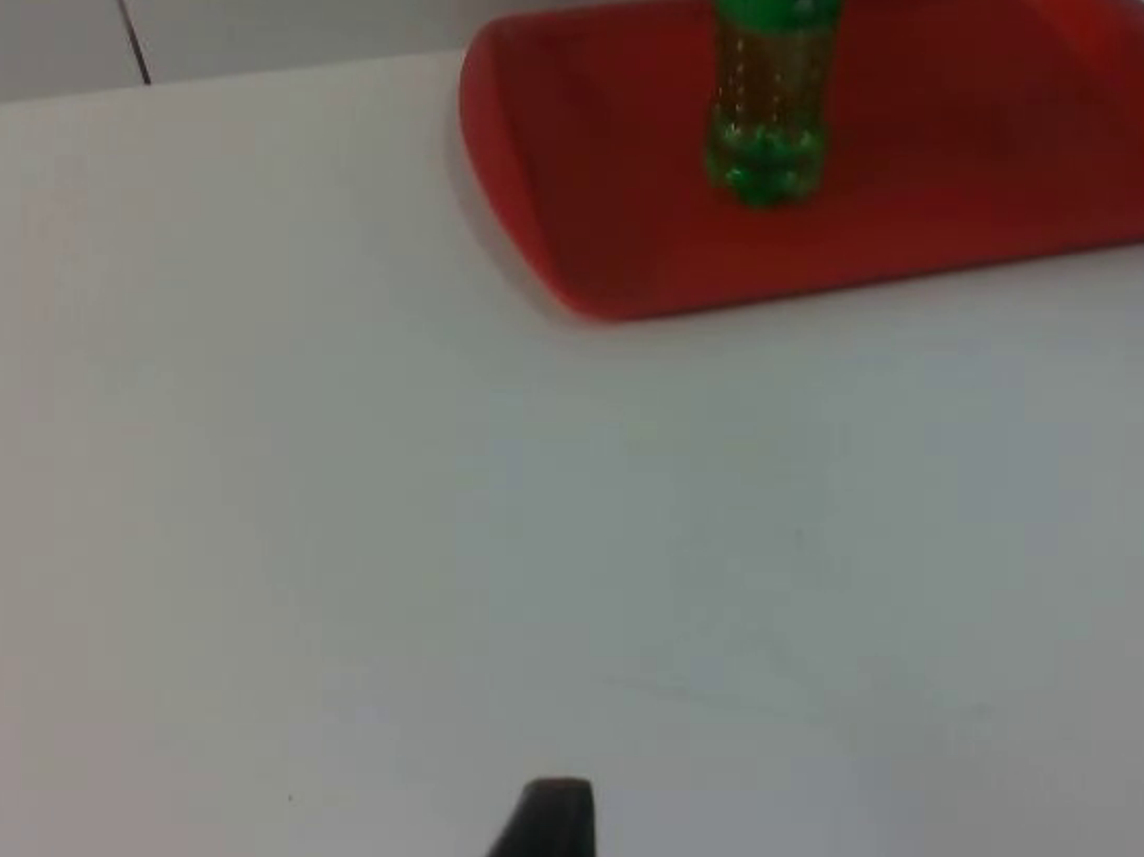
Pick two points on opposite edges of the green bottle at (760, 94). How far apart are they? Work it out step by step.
True size: about 5.0 cm
Endpoints: (717, 93), (824, 96)
Apparent size = sqrt((824 - 717)^2 + (96 - 93)^2) = 107 px
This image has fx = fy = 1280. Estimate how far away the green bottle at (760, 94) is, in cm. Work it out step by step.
Depth = focal length * true size / apparent size = 1280 * 5.0 / 107 = 59.8 cm
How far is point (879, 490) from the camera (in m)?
0.525
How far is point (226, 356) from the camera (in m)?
0.570
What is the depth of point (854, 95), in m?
0.700
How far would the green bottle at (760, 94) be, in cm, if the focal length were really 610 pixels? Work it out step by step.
Depth = focal length * true size / apparent size = 610 * 5.0 / 107 = 28.5 cm
